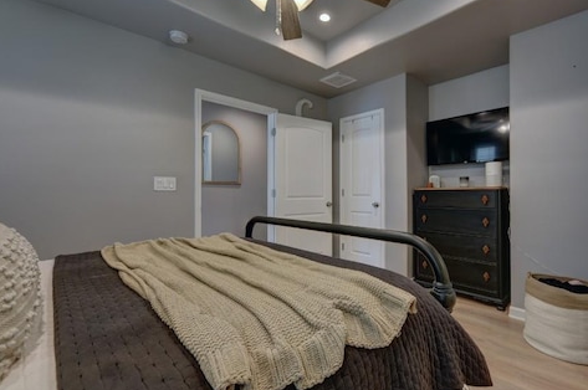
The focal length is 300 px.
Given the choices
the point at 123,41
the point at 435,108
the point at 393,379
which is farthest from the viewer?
the point at 435,108

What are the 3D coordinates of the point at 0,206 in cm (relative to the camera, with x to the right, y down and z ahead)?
(-191, 8, 224)

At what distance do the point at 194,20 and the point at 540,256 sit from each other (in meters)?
3.32

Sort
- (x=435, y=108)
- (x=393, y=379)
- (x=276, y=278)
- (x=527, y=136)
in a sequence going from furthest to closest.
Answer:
(x=435, y=108)
(x=527, y=136)
(x=276, y=278)
(x=393, y=379)

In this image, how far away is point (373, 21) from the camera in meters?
2.62

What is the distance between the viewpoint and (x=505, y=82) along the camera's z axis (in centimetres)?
277

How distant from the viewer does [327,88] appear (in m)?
3.77

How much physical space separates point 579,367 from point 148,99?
12.1ft

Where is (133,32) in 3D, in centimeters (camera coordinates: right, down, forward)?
(-130, -136, 266)

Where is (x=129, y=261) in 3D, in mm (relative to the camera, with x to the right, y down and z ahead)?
(-672, 279, 1351)

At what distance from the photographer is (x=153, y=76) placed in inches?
109

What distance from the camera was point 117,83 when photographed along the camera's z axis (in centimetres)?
262

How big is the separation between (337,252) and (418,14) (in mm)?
2841

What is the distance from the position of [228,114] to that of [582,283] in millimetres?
4107

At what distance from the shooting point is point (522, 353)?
1759 mm

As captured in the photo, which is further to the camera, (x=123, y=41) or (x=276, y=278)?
(x=123, y=41)

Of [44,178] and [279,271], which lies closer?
[279,271]

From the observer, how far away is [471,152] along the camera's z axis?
2.92 m

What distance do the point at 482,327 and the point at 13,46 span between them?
3.94 m

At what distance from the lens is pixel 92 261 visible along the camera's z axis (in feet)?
5.10

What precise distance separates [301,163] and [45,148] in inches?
90.3

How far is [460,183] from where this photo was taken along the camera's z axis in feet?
9.79

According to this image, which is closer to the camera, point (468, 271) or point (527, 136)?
point (527, 136)
